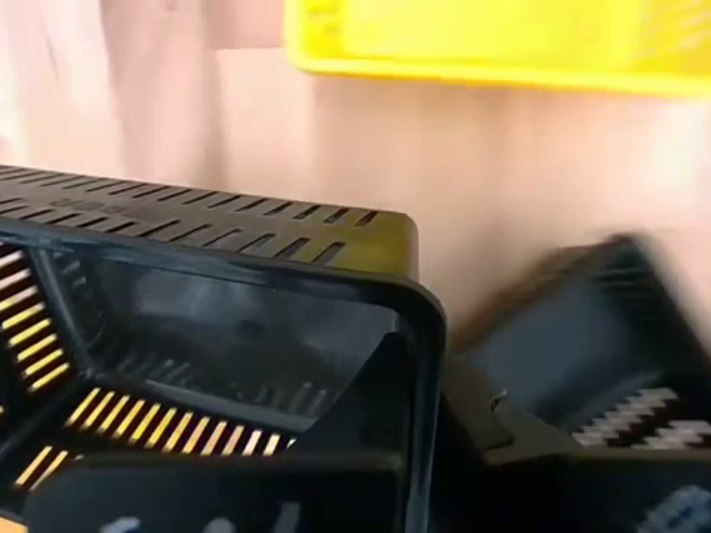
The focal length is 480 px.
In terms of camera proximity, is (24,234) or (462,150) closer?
(24,234)

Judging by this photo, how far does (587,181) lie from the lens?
225mm

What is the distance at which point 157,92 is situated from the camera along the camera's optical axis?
8.78 inches

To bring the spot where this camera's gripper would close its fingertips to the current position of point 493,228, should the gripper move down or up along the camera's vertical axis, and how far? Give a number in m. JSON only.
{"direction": "up", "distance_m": 0.038}

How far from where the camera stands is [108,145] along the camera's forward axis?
0.23 m

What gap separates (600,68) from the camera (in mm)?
212

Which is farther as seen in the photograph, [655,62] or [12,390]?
[655,62]

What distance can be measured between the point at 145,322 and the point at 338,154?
0.11m

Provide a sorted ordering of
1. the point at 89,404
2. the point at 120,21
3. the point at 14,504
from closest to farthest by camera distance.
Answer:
the point at 14,504 → the point at 89,404 → the point at 120,21

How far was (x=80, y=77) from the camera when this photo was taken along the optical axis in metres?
0.22

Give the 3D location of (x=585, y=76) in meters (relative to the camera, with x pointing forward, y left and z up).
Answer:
(0.164, -0.080, 0.066)

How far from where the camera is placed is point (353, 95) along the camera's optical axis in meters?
0.22

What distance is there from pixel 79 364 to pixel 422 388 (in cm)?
15.8

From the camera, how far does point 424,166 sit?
0.23 metres

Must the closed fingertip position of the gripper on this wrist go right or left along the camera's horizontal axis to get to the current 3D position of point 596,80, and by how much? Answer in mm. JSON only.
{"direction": "right", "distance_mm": 70}

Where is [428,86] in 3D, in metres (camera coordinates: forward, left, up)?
(0.218, -0.033, 0.082)

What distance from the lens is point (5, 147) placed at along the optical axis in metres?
0.23

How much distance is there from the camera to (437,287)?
24.2 cm

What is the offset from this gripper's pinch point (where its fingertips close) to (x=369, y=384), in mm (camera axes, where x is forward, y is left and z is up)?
(-30, 11, 0)

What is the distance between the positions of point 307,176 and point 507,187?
95mm

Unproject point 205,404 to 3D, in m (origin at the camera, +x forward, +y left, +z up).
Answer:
(0.177, 0.055, -0.051)

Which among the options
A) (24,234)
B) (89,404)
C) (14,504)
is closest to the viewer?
(24,234)

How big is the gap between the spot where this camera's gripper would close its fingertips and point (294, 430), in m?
0.08

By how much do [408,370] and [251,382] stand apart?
0.10m

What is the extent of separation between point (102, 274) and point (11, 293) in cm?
2.8
